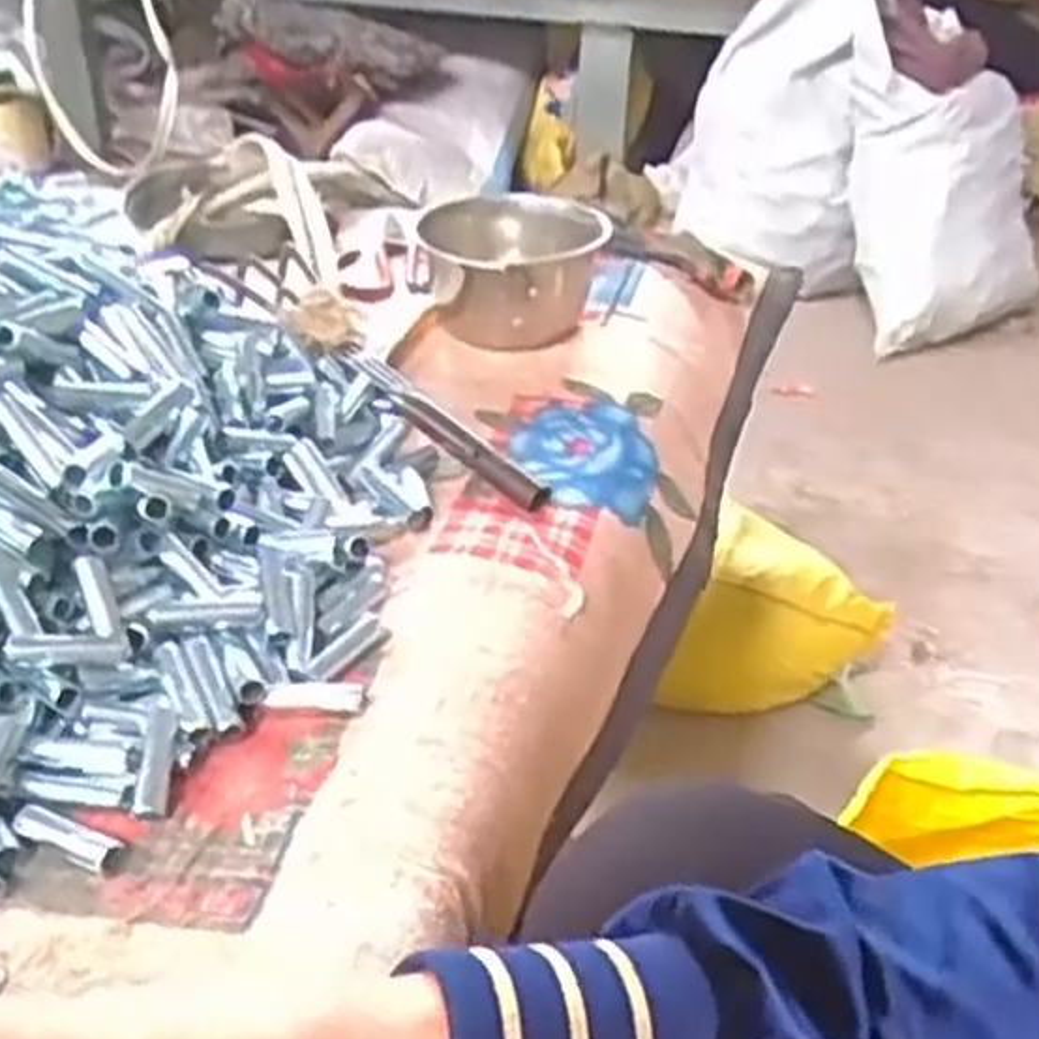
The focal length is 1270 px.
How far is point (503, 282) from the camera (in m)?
0.76
